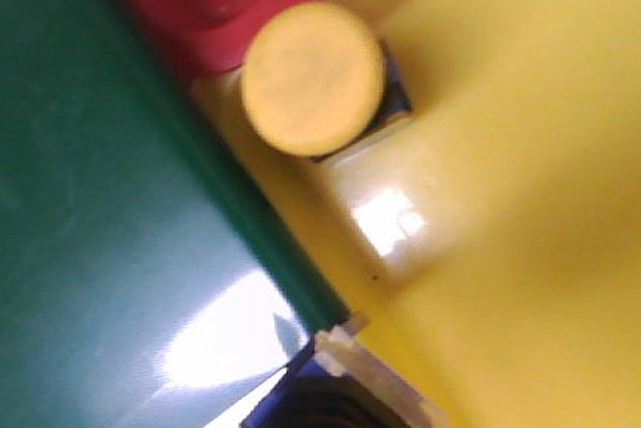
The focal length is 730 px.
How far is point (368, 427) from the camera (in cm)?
12.1
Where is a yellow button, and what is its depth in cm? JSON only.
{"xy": [315, 66], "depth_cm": 19.3}
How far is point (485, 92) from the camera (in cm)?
25.4
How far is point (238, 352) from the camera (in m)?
0.216
